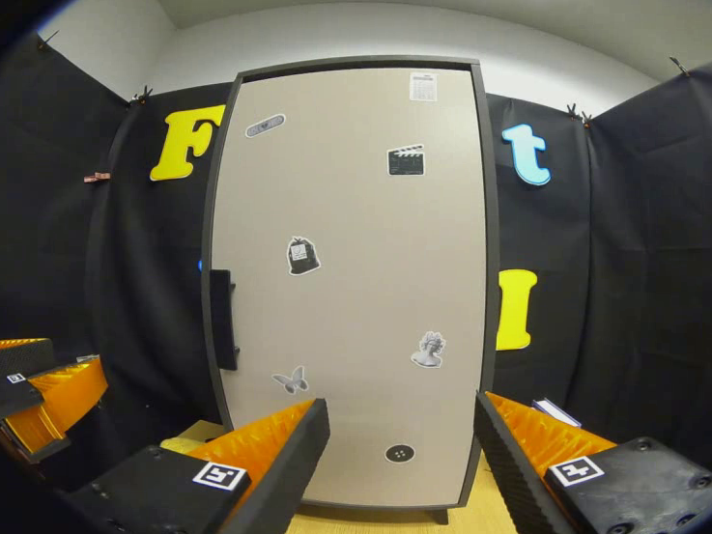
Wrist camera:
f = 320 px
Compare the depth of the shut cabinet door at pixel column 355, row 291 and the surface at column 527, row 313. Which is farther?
The surface at column 527, row 313

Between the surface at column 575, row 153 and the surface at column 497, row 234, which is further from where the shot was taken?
The surface at column 575, row 153

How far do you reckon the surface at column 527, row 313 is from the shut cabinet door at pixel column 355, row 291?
31.6 in

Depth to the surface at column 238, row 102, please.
15.5 in

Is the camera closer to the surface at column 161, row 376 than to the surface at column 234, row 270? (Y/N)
N

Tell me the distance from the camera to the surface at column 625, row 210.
27.1 in

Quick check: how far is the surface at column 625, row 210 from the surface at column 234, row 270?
42.3 in

